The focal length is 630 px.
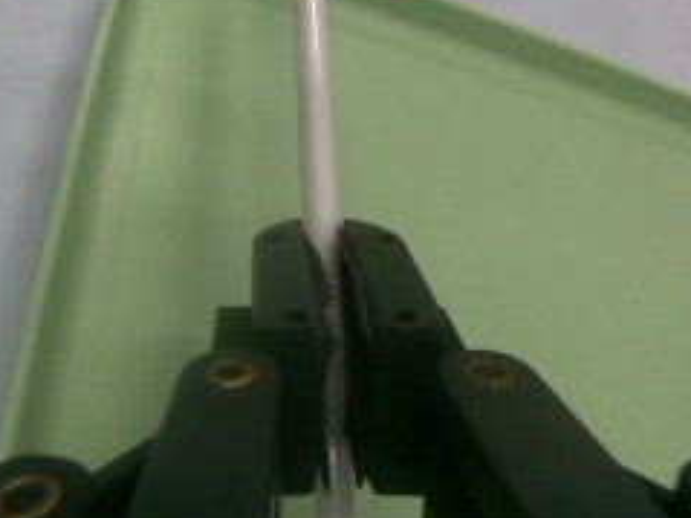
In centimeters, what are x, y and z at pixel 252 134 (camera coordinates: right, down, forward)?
(-2.4, -3.2, 15.8)

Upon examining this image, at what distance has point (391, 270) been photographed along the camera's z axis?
0.089 m

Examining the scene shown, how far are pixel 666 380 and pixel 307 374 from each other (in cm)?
15.2

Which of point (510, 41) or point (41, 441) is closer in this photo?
point (41, 441)

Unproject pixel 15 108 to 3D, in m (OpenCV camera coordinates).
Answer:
(-0.074, -0.034, 0.131)

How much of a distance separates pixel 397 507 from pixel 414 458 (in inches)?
2.03

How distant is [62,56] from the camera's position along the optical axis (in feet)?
0.470

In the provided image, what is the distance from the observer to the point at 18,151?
127mm

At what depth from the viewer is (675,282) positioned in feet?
0.710

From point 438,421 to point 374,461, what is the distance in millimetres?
11

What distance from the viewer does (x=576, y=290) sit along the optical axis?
19.2 cm

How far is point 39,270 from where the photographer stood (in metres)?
0.106

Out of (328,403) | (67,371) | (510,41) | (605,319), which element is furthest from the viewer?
(510,41)

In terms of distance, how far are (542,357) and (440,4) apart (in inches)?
4.57

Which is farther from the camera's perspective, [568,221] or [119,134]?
[568,221]

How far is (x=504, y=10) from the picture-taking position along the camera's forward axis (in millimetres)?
258

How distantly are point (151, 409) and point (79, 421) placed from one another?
1.3 cm

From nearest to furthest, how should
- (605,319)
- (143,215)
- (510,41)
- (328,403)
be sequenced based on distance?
(328,403) → (143,215) → (605,319) → (510,41)

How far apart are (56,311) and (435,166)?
0.382 feet

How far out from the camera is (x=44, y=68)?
0.140m

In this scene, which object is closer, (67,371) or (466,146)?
(67,371)

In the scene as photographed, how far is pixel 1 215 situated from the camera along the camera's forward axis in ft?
0.390

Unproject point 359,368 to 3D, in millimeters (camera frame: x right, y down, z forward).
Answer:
(2, 14, 83)
